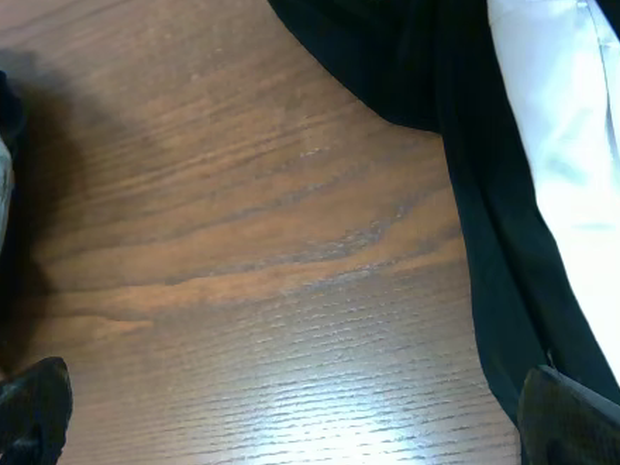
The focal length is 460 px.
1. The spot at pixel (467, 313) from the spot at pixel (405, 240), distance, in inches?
1.8
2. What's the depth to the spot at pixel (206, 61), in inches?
10.3
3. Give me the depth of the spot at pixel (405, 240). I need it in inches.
9.1
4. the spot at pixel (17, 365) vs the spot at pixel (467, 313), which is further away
spot at pixel (17, 365)
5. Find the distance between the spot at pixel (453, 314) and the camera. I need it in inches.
8.9
